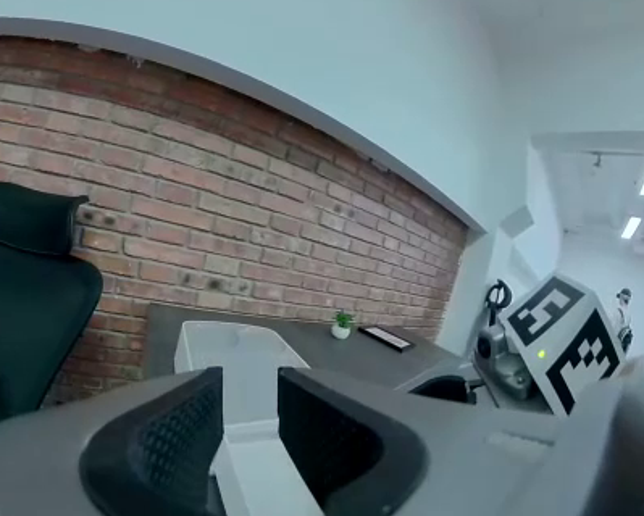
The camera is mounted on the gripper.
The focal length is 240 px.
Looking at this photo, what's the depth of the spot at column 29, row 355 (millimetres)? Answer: approx. 207 millimetres
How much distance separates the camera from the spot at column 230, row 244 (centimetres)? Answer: approx. 69.1 centimetres
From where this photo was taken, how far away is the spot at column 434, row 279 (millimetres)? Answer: approx. 1445 millimetres
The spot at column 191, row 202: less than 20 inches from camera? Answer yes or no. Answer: no
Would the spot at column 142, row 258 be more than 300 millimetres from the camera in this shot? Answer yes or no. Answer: yes
